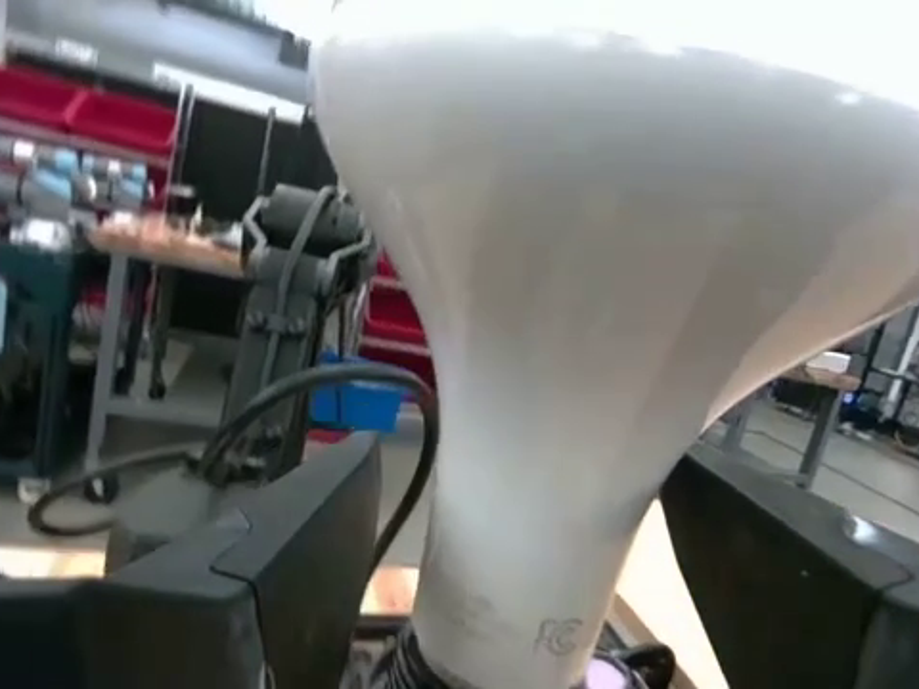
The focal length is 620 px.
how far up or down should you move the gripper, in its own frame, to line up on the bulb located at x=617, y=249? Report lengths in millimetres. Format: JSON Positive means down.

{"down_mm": -41}

